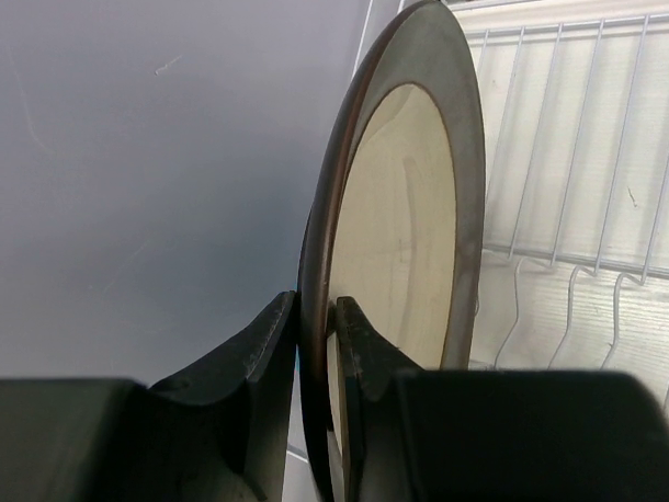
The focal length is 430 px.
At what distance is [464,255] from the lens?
0.271 metres

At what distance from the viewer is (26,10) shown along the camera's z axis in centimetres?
18.9

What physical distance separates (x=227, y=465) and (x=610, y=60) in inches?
16.83

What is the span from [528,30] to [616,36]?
7.4cm

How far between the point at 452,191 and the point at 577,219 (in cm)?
16.4

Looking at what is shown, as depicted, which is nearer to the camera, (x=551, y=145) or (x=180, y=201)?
(x=180, y=201)

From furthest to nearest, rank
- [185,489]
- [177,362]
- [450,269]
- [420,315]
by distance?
1. [177,362]
2. [450,269]
3. [420,315]
4. [185,489]

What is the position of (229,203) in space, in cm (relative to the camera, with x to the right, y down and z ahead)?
(-7.5, -3.4, 30.7)

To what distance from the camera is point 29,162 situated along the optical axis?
0.198m

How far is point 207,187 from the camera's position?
288 mm

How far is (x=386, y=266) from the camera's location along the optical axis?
199mm

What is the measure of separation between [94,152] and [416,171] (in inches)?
6.55

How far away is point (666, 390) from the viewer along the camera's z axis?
29.8cm

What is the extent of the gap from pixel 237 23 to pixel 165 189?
0.411 ft

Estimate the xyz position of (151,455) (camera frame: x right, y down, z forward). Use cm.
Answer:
(-1.7, 1.9, 3.9)

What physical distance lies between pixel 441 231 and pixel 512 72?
0.778ft

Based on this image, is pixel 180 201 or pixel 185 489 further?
pixel 180 201

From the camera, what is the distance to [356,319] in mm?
116

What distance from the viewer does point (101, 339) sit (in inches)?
9.46

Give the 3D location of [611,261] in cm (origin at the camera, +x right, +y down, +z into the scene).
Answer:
(21.4, 0.8, 32.9)

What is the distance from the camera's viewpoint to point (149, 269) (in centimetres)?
26.0

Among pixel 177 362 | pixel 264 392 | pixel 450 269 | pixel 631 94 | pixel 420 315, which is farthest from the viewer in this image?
pixel 631 94

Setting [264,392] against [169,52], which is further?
[169,52]
